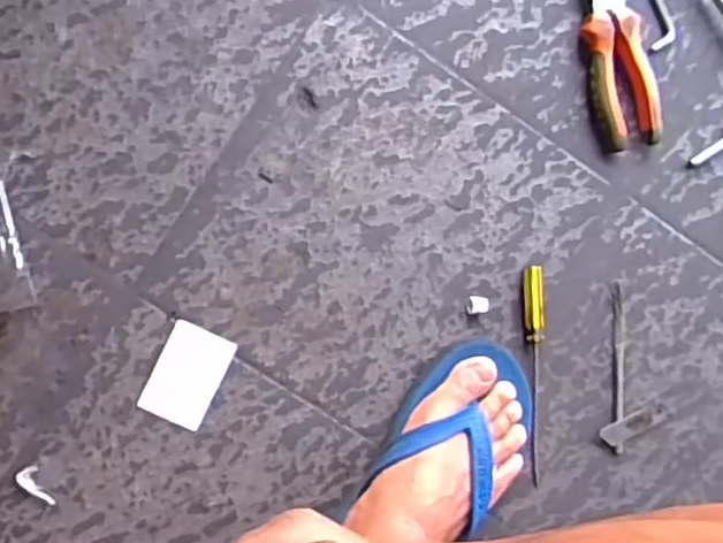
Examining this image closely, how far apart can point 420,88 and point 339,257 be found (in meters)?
0.157

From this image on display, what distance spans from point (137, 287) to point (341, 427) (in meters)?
0.199

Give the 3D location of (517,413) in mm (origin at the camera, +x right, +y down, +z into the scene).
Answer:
(126, 115, 618)

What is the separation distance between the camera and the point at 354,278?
62.8 centimetres

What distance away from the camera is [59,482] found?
59.4 cm

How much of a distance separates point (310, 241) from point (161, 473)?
0.220m

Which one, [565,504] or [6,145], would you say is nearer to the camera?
[6,145]

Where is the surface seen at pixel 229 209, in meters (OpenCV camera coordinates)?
(-0.106, -0.050, 0.615)

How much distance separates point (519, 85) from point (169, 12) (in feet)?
0.963

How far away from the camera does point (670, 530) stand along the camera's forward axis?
1.157 ft

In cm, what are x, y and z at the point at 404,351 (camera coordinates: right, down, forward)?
(3.6, 6.6, 63.3)

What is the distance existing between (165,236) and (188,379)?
11.5 cm

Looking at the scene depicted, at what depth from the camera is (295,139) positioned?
0.621m

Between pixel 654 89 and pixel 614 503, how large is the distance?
1.160 ft

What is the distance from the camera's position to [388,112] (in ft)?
2.075

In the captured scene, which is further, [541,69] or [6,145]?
[541,69]

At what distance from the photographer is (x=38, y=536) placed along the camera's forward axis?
593 millimetres

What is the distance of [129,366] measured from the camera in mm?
603

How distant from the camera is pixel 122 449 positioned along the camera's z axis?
60.2 centimetres

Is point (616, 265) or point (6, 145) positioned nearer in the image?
point (6, 145)

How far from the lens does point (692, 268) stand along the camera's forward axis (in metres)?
0.663
